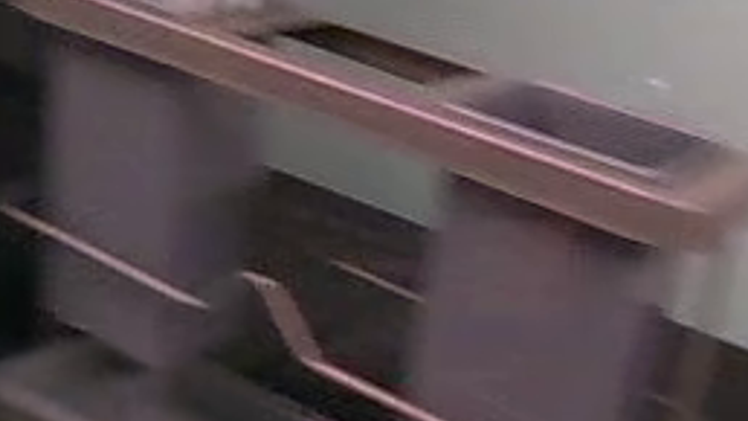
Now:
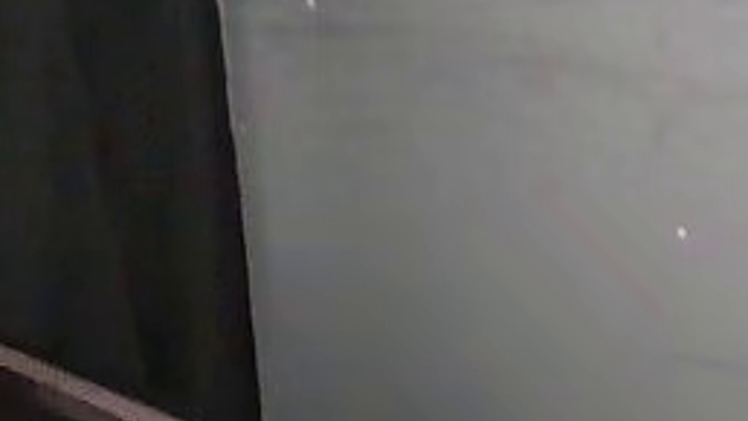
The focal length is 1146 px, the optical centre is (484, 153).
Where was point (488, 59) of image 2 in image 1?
out of view
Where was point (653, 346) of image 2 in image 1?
hidden
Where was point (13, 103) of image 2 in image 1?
out of view
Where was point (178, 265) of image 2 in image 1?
hidden
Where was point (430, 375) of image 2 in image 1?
[390, 185]
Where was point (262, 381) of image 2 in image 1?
hidden
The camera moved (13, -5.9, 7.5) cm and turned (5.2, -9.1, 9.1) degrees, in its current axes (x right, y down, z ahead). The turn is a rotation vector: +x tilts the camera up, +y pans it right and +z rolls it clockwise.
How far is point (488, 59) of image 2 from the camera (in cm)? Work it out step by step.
Match in image 1: out of view, so can't triangulate
Depth by eye ≈ 80.9 cm
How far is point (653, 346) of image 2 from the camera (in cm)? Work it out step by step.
Match in image 1: hidden, so can't triangulate
Depth by eye ≈ 78.6 cm
